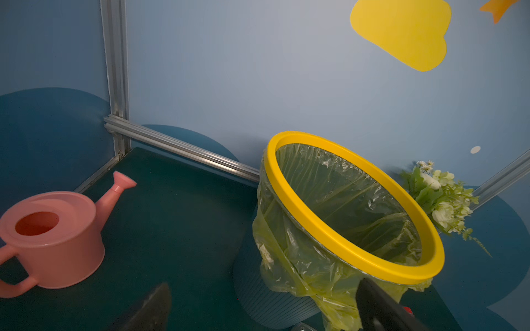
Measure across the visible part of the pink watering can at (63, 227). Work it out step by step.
Physical size ~ 14.2 cm
Edges: (53, 191), (80, 281)
Size in pixels = sqrt((80 - 53)**2 + (281 - 191)**2) = 94 px
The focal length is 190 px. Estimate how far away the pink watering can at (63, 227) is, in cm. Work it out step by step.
Distance from the camera = focal length * physical size / size in pixels = 190 * 14.2 / 94 = 28.7 cm
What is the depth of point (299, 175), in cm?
39.2
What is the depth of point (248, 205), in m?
0.592
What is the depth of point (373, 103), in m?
0.488
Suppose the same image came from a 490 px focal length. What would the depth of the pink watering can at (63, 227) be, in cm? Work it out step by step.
Distance from the camera = focal length * physical size / size in pixels = 490 * 14.2 / 94 = 74.0 cm
